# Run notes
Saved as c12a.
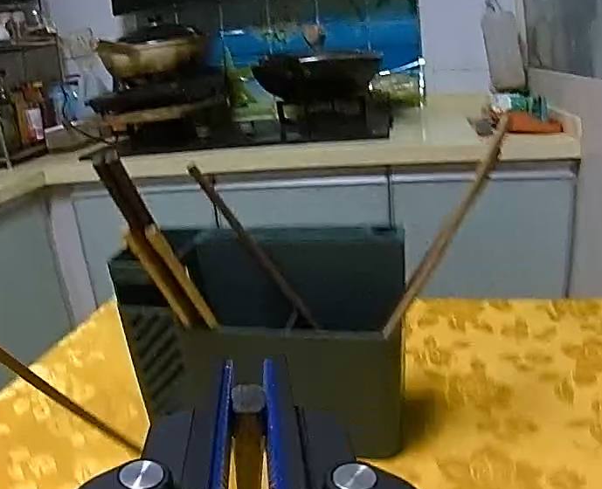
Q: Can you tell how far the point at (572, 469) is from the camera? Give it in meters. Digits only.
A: 0.342
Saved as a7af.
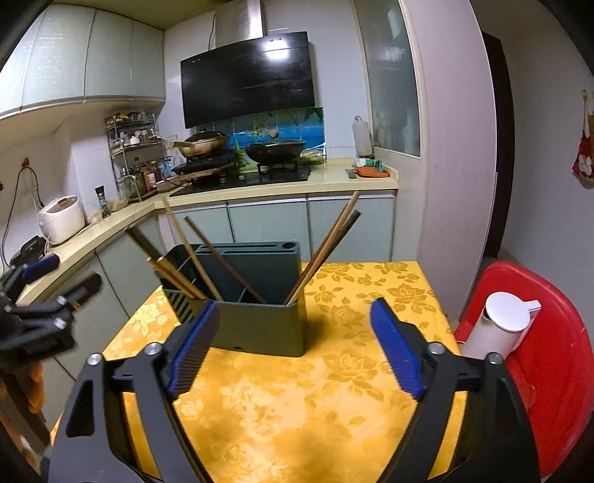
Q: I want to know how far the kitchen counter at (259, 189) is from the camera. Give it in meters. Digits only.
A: 0.952
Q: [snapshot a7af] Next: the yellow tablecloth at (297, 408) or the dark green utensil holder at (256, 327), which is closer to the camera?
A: yellow tablecloth
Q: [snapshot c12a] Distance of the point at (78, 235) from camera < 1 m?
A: nope
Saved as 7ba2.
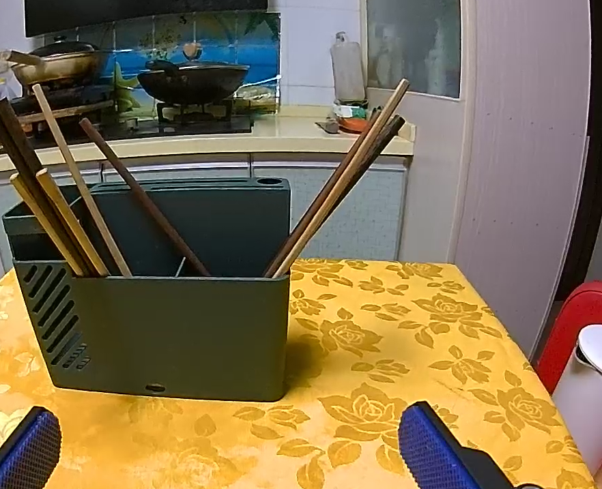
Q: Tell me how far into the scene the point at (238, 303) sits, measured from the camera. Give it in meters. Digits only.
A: 0.285
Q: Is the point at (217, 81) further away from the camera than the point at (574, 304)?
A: yep
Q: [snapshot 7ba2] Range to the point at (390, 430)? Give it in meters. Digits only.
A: 0.301
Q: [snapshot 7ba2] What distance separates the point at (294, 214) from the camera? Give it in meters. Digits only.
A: 1.037
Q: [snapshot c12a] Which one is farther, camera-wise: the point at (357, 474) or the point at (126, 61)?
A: point at (126, 61)
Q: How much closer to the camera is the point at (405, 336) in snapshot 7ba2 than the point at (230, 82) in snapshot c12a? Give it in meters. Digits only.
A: 1.178
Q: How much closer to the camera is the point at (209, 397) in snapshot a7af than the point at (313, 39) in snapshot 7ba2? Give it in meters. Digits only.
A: 1.131
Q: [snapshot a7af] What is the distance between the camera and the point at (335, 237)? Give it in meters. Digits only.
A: 0.238
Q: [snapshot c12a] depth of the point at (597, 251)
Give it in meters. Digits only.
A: 0.878
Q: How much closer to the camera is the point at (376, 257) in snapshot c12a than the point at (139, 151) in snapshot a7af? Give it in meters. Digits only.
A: 0.834
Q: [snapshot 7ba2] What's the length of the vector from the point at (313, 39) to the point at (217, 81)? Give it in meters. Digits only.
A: 0.510
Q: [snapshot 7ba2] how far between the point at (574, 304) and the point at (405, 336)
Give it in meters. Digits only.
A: 0.433
